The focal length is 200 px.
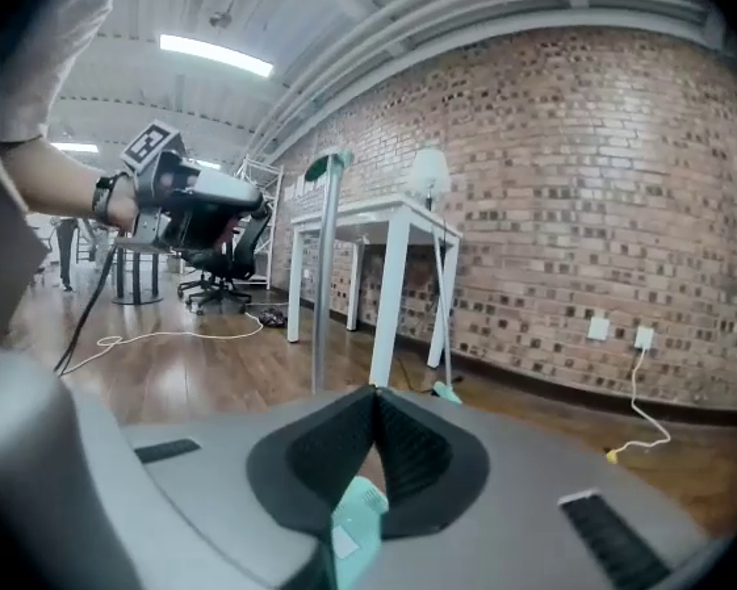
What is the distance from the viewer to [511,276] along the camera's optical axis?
0.818 metres

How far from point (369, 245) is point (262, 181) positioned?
2.694 m

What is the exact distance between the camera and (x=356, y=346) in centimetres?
124.4

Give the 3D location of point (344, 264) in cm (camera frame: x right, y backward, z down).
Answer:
(-19.9, -162.8, -25.2)

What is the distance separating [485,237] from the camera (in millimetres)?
895

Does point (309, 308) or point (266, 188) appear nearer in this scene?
point (309, 308)

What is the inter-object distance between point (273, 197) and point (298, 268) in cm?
217.7

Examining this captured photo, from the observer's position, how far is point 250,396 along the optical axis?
0.637 metres

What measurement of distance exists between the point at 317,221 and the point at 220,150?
4.626 metres

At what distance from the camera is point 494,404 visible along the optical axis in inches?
27.65

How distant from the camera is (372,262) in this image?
1414 millimetres

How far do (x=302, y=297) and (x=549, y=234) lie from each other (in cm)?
211.6

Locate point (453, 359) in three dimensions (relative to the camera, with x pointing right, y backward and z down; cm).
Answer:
(47.1, -101.7, 36.2)

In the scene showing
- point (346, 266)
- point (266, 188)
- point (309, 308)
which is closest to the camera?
point (346, 266)

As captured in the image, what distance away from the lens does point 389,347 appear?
661mm

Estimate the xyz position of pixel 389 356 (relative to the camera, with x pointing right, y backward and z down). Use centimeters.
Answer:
(7.2, -66.8, 21.5)

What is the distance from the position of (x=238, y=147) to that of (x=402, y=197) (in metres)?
4.020

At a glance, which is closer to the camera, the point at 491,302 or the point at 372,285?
the point at 491,302

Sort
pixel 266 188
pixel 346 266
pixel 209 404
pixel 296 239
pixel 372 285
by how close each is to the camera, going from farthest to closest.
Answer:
pixel 266 188, pixel 346 266, pixel 372 285, pixel 296 239, pixel 209 404

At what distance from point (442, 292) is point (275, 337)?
3.455 ft

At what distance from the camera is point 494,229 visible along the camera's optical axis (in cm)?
85.9

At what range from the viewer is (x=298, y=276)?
1125 mm

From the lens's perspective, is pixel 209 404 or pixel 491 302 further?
pixel 491 302
